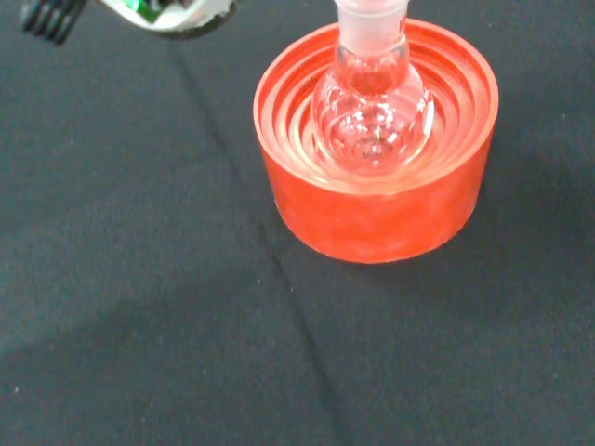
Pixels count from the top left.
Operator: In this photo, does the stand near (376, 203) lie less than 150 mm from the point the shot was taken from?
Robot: no
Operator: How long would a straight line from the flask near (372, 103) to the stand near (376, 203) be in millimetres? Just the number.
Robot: 40
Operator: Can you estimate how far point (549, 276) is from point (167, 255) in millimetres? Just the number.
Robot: 159
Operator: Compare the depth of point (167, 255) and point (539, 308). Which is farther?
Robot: point (167, 255)
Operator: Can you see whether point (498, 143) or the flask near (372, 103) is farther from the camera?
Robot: point (498, 143)
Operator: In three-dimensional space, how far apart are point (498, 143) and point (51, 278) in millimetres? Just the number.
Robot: 211
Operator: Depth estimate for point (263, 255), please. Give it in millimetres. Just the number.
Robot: 246
